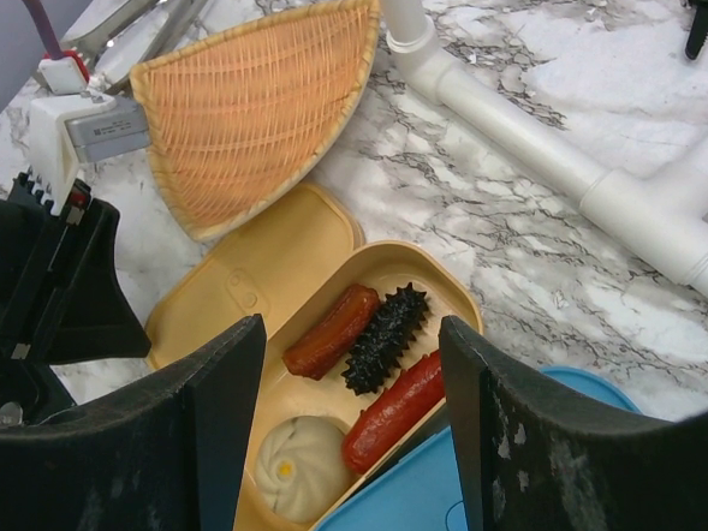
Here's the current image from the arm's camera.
(1) What depth does the camera see the blue lid at pixel (436,505) at? A rough figure will do.
Solution: Around 9 inches
(2) What depth does the camera see the beige bun at pixel (301,463) at? A rough figure will do.
Solution: Around 10 inches
(3) What depth does the camera see the tan lunch box tray at pixel (459,292) at? A rough figure will do.
Solution: Around 10 inches
(4) What depth does the camera see the orange sausage at pixel (328,330) at? A rough figure will do.
Solution: Around 12 inches
